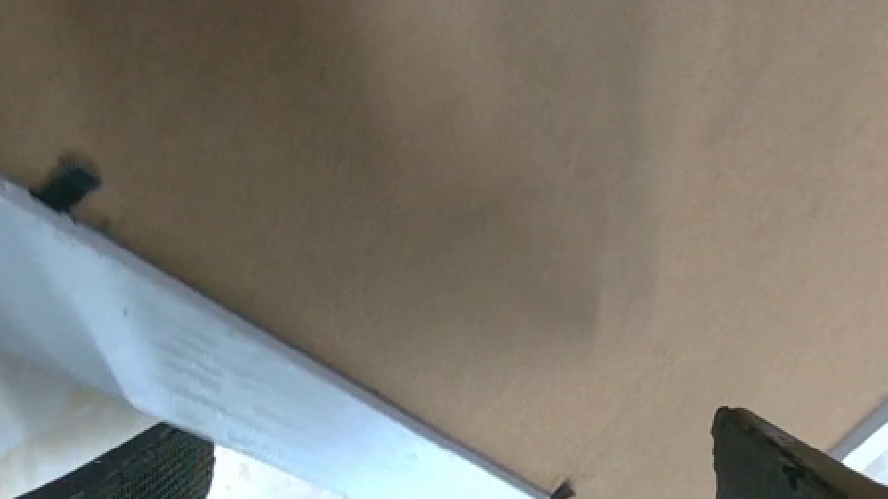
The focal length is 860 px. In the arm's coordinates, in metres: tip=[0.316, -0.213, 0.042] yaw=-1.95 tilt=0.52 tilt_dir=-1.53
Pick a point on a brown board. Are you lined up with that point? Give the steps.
Brown board: pixel (614, 131)
Spot straight below the gripper: (425, 380)
Offset right in the image ≈ 0.035 m
Offset up in the image ≈ 0.044 m
Image right, in the arm's axes = (cos(yaw), sin(yaw)) = (cos(-1.95), sin(-1.95)) = (-0.370, -0.929)
Image up, in the arm's axes = (-sin(yaw), cos(yaw)) = (0.929, -0.370)
Move = offset right × image right + offset up × image up = 0.035 × (-0.370, -0.929) + 0.044 × (0.929, -0.370) = (0.028, -0.049) m
New position = tip + move = (0.316, -0.213) + (0.028, -0.049) = (0.344, -0.262) m
Length of the move = √(0.028² + (-0.049)²) = 0.056 m
Lined up (within 0.02 m)? 0.056 ≥ 0.02, so no
